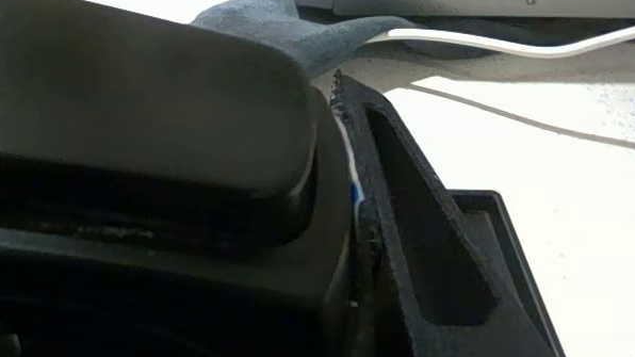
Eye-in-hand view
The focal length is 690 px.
[INFO] distance camera to the spot at (x=575, y=46): 0.52 metres
[INFO] distance camera to the spot at (x=291, y=27): 0.51 metres
[INFO] distance camera to the spot at (x=604, y=9): 0.58 metres
[INFO] distance camera to the spot at (x=509, y=34): 0.56 metres
[INFO] distance camera to the spot at (x=611, y=84): 0.56 metres
[INFO] distance camera to the spot at (x=615, y=286): 0.43 metres
[INFO] depth to the spot at (x=563, y=174): 0.49 metres
